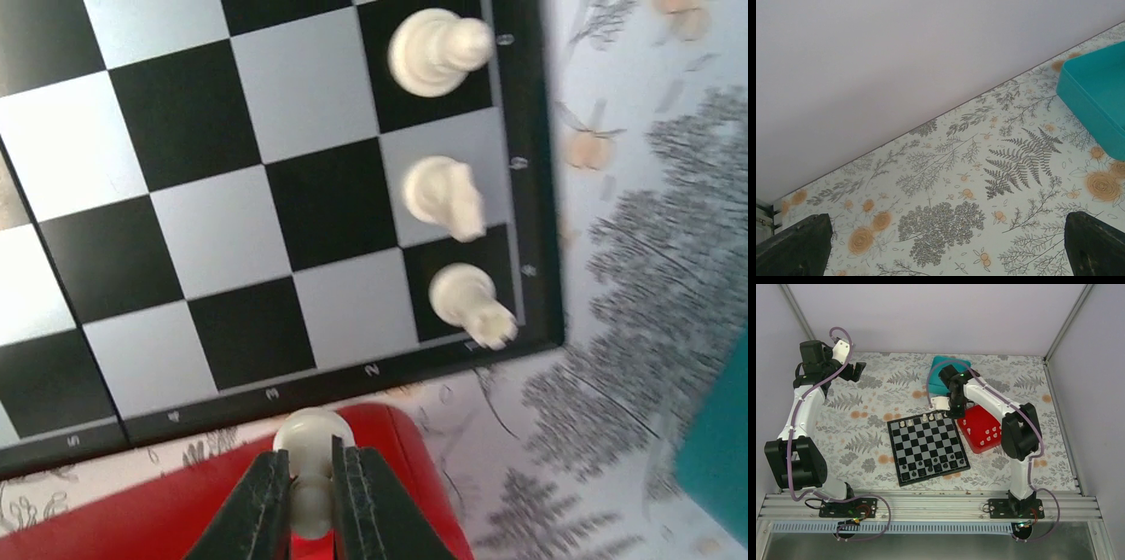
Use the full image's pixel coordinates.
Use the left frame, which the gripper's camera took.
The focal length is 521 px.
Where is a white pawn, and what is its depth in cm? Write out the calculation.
Position in the image: (313, 434)
Edges: (290, 526), (323, 408)
Span in the image = √((323 − 290)² + (526 − 408)²) = 123 px
Actual span ≈ 2.2 cm
Distance = focal length × actual span ÷ span in the image = 521 × 2.2 ÷ 123 = 9.3 cm
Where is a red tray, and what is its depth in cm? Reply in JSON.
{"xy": [158, 531], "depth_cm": 16.0}
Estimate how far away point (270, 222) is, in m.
0.14
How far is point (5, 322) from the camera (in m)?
0.15
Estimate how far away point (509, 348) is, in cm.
16.1
